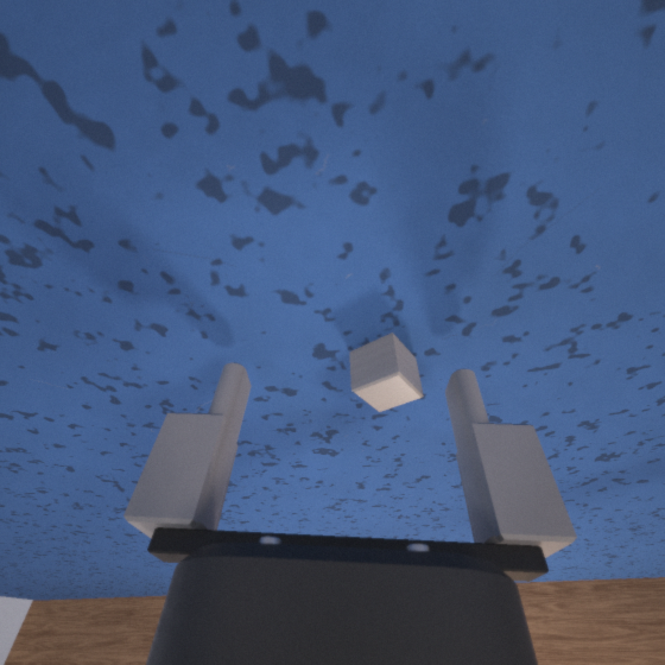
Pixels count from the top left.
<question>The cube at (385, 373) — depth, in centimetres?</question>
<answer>12.6 cm</answer>
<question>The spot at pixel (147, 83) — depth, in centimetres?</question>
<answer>7.6 cm</answer>
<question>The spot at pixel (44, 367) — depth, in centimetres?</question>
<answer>15.2 cm</answer>
